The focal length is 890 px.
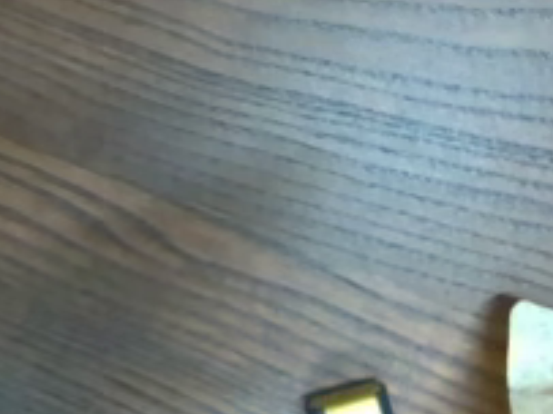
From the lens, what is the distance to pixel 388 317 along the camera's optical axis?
27.9 cm

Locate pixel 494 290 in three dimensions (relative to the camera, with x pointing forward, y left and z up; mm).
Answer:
(282, -66, -25)

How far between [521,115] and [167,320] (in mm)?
125

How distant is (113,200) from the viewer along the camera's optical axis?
0.265 m

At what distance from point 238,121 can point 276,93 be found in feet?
0.047

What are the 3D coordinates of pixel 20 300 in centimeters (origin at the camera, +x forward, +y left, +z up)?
(26.5, 7.7, -2.8)

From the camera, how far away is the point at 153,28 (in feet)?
0.859

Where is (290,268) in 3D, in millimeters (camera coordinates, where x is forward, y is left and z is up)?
(274, -3, -18)

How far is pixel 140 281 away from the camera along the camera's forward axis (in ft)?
0.881

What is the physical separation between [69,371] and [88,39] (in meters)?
0.100

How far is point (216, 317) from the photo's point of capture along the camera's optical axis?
27.2cm

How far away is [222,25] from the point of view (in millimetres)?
264

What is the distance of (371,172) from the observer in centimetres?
27.4

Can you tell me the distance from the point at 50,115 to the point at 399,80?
4.19 inches

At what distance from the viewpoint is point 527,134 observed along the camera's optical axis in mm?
279

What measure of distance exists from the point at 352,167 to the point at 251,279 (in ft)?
0.150

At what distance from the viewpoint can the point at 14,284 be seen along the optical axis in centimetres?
26.4

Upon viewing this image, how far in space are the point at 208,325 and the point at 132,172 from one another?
51 millimetres
